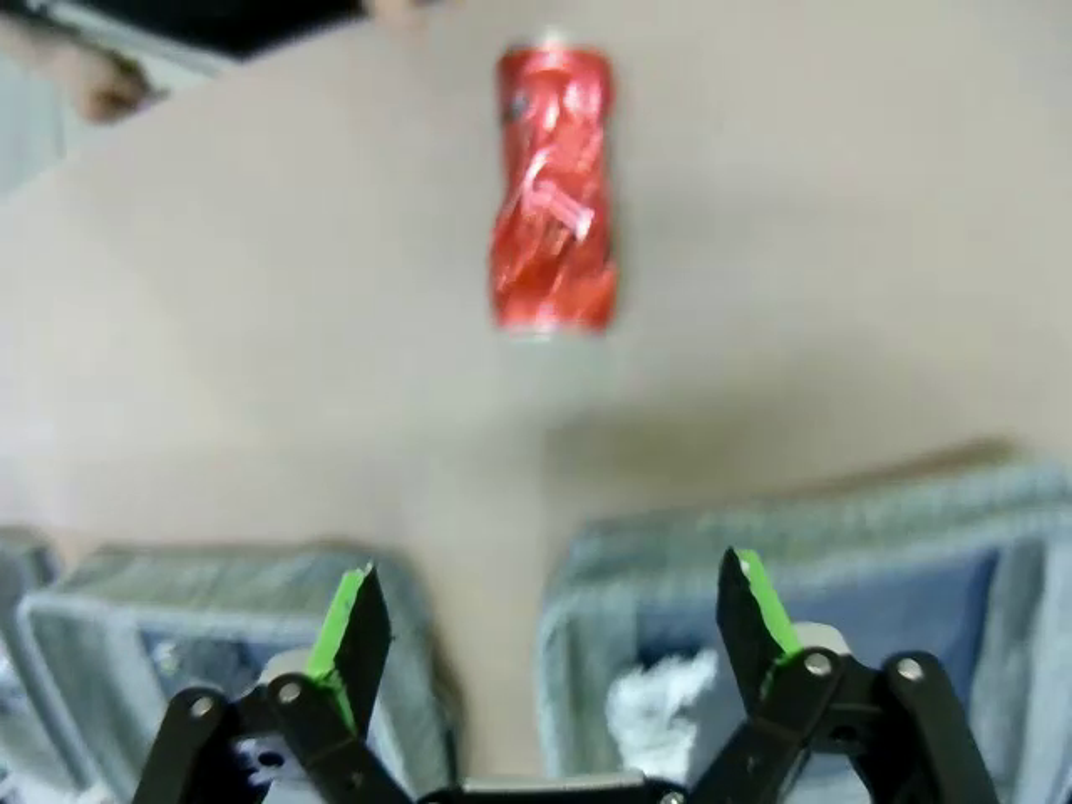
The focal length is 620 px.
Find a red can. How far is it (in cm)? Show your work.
Position in the image: (553, 263)
Edge pixels: (506, 187), (608, 187)
Span in pixels = 608 - 506 = 102 px
Actual span ≈ 4.2 cm
Depth = focal length × actual span / span in pixels = 620 × 4.2 / 102 = 25.5 cm
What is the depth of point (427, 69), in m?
0.272
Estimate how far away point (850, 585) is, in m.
0.272
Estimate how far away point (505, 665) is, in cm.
32.0
